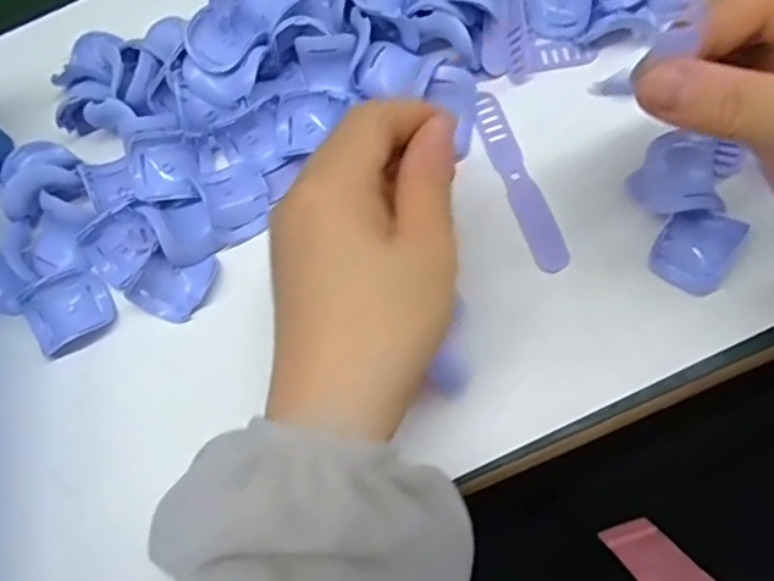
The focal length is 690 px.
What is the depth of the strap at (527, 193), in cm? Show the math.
Endpoints: (479, 93), (558, 271)
Physical size ≈ 9.1 cm
Apparent size = √((558 − 479)² + (271 − 93)²) = 195 px
Depth = focal length × physical size / apparent size = 690 × 9.1 / 195 = 32.2 cm
